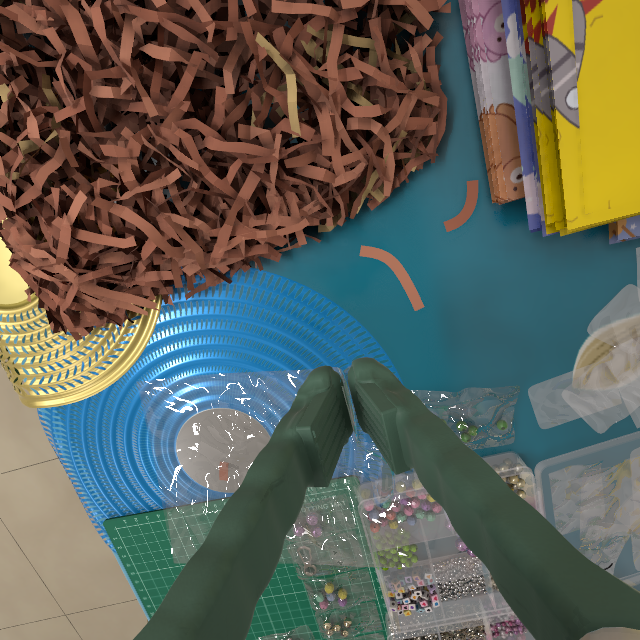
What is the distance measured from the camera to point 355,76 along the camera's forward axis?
0.202m

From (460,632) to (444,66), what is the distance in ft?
1.457

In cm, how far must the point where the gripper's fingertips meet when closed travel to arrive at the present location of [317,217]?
11.8

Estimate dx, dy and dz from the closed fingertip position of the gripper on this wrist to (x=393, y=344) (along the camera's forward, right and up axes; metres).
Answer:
(0.110, 0.039, 0.015)

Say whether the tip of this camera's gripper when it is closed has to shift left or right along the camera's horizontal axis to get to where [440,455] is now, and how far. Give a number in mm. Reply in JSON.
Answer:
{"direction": "right", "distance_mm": 19}

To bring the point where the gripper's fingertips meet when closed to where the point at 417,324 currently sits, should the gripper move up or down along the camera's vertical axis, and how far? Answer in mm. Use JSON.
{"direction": "up", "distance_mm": 29}

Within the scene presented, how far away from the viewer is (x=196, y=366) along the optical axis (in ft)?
0.961

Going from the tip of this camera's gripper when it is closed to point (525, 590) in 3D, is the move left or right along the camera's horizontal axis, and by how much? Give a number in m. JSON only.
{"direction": "right", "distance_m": 0.026}

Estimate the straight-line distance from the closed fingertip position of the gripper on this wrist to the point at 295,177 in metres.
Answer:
0.126

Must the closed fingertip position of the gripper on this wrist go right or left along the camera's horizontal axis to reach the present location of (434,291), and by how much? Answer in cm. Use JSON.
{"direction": "right", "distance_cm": 6.5}

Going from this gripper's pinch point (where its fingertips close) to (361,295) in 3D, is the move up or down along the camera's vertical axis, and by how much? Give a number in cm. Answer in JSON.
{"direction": "up", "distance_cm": 4.9}

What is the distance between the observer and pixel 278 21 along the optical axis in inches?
8.46

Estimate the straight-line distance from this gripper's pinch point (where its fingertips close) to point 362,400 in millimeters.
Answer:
20

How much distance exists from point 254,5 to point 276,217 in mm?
101

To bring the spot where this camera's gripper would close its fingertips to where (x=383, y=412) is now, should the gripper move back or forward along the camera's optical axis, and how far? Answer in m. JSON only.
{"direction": "back", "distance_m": 0.043}

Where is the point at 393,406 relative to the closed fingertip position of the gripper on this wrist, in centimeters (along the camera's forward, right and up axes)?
(-4.2, 1.1, 0.4)

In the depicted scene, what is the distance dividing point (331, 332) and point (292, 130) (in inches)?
5.23

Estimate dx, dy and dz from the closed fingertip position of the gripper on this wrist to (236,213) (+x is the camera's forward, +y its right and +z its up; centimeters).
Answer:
(5.2, -6.0, 9.3)

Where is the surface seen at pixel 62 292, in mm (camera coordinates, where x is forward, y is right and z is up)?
(243, -157, 17)

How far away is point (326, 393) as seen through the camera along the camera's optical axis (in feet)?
0.499
